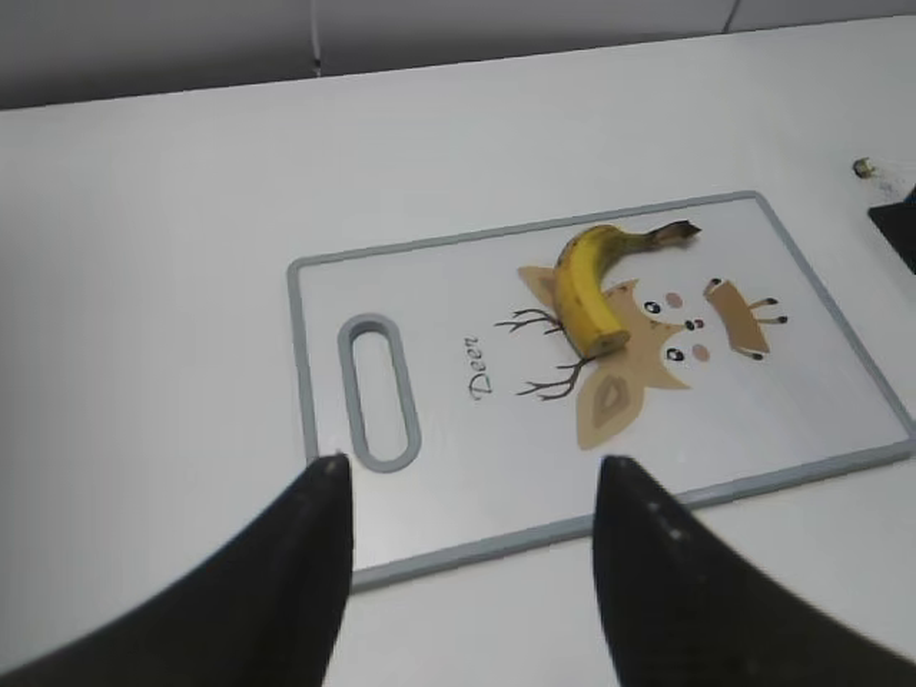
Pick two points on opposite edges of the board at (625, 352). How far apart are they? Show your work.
Actual size ≈ 36.7 cm
Edge pixels: (304, 430), (833, 302)
Size in the image = sqrt((833 - 304)^2 + (430 - 302)^2) = 544 px
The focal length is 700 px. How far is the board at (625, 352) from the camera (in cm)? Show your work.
Depth = focal length * actual size / size in the image = 700 * 36.7 / 544 = 47.2 cm
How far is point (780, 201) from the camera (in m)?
0.55
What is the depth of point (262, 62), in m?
0.63
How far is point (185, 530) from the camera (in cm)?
39.1
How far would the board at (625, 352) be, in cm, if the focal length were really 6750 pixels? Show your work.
Depth = focal length * actual size / size in the image = 6750 * 36.7 / 544 = 455.4 cm
